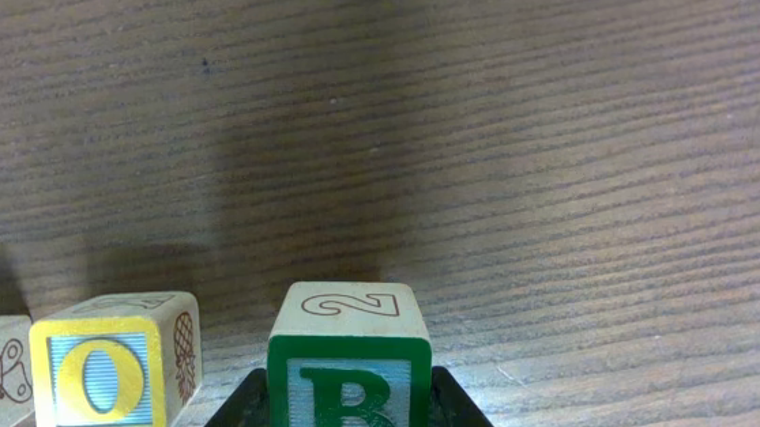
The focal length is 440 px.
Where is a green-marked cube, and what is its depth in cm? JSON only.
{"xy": [349, 342], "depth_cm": 7.9}
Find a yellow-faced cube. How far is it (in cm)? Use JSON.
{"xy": [115, 347], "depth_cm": 10.0}
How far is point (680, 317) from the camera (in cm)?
13.5
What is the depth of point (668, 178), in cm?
13.1
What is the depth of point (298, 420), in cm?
8.0
